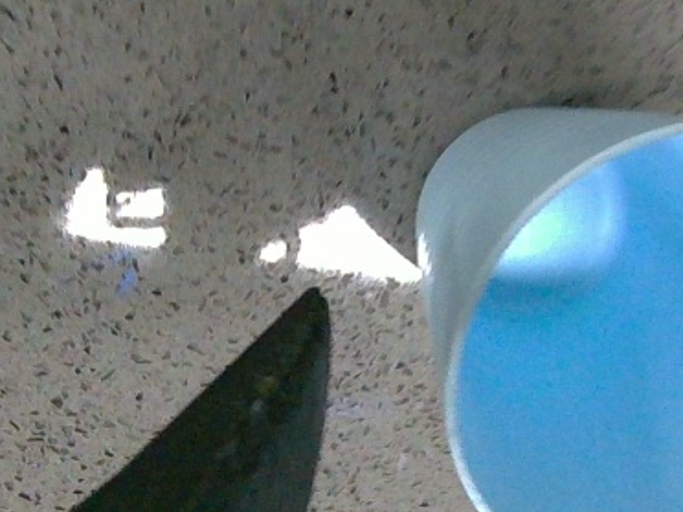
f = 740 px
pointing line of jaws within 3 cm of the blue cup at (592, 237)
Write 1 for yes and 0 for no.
0

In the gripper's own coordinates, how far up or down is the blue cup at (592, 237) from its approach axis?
down 3.9 cm

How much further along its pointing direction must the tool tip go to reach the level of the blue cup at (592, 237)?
about 7.8 cm

